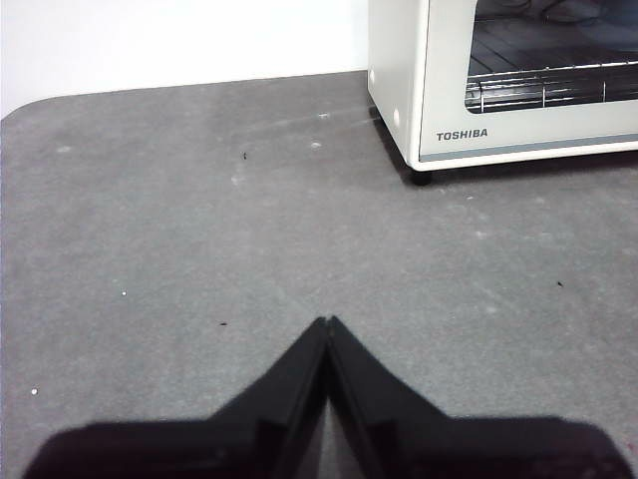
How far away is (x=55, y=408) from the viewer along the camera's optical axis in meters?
0.238

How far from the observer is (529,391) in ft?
0.757

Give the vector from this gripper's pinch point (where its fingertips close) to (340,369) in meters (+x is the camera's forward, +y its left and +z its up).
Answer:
(-0.026, -0.002, 0.002)

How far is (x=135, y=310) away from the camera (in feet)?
0.962

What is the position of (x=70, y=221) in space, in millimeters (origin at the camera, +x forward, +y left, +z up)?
(385, 217, 16)

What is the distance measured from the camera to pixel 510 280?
0.296 meters

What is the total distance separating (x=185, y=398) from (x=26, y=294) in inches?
6.24

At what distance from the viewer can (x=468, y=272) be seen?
0.304 meters

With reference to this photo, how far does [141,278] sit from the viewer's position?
1.044 feet

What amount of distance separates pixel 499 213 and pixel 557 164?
0.106m

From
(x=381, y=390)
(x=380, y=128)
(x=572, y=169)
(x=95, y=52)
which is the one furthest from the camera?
(x=95, y=52)

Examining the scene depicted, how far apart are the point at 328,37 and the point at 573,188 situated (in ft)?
1.361

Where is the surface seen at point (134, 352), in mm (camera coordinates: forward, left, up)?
(265, 112, -66)

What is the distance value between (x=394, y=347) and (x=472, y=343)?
44mm

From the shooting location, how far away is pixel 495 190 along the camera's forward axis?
387 mm

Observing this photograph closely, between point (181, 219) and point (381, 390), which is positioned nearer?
point (381, 390)

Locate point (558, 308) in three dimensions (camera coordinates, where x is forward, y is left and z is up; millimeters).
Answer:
(275, -140, -42)

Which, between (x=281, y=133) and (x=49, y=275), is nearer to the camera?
(x=49, y=275)

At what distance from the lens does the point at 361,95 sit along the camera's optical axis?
23.46 inches

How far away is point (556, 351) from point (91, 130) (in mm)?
547

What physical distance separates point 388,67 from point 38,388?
1.160 feet

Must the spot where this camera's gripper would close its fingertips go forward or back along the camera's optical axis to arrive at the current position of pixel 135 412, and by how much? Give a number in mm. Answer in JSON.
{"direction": "forward", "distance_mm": 110}

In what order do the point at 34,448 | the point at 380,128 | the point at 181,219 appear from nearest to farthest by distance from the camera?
the point at 34,448
the point at 181,219
the point at 380,128

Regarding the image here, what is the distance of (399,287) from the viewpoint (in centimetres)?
29.6

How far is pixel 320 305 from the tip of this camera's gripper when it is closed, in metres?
0.165

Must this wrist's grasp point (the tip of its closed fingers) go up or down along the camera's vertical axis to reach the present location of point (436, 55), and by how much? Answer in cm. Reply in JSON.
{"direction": "up", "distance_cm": 16.0}

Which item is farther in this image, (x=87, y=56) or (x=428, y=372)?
(x=87, y=56)
